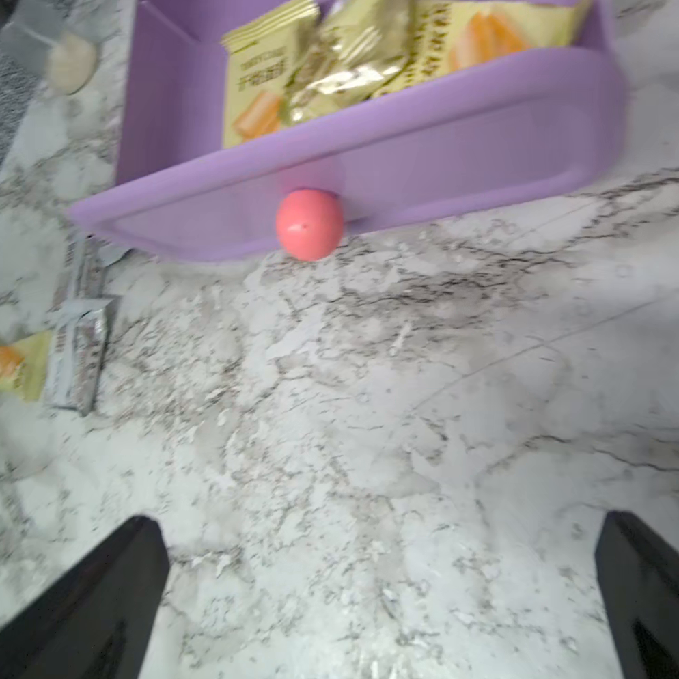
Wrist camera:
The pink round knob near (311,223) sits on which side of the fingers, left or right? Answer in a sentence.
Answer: With respect to the fingers, the pink round knob near (311,223) is located on the left.
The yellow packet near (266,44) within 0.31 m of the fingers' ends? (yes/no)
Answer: Yes
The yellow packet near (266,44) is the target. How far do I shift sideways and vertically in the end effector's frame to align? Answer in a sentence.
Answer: To line the gripper up with the yellow packet near (266,44) in its own frame, it should move 0.054 m to the left and 0.085 m up.
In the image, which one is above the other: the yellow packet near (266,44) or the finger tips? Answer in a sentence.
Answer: In the image, the yellow packet near (266,44) is above the finger tips.
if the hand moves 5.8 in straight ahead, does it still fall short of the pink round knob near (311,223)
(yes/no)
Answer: No
